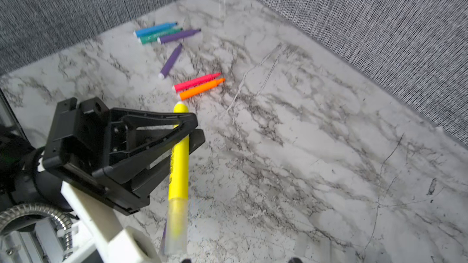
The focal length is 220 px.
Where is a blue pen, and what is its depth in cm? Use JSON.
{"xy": [157, 28], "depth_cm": 60.0}
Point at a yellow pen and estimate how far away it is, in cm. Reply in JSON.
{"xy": [179, 165], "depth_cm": 18.7}
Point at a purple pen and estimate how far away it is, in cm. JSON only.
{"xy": [172, 58], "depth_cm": 55.6}
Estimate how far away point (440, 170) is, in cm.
47.5
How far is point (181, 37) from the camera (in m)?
0.600
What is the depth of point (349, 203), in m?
0.425
